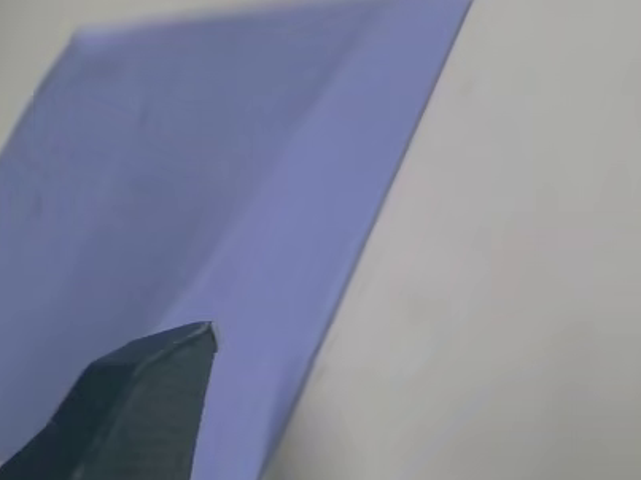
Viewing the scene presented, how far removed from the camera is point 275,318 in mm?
147

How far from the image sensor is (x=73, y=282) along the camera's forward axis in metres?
0.191

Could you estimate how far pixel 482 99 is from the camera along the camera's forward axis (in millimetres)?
156

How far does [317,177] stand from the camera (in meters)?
0.163

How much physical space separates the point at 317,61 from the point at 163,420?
0.421 ft

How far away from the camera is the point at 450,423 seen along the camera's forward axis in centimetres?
12.2

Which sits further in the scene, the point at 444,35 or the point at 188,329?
the point at 444,35

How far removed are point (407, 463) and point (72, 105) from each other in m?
0.174

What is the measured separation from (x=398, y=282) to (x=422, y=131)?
0.042 meters

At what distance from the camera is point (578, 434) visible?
111mm

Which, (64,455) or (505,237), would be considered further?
(505,237)

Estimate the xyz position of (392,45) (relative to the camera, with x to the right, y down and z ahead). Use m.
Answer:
(0.020, -0.054, 0.174)

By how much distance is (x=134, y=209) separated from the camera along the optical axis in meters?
0.192

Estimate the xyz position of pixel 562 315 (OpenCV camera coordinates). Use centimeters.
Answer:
(5.0, 1.6, 12.3)

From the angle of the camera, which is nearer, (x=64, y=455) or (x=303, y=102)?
(x=64, y=455)

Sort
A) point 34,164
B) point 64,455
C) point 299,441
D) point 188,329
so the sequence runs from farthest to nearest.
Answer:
point 34,164
point 299,441
point 188,329
point 64,455

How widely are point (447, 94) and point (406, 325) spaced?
2.49 inches

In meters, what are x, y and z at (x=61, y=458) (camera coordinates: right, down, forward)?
(-0.026, 0.022, 0.065)

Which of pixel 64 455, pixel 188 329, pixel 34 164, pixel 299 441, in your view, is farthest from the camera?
pixel 34 164

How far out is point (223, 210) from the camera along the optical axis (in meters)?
0.172

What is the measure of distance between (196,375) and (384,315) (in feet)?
0.185

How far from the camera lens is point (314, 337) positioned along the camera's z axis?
141mm

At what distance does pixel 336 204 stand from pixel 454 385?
0.055m
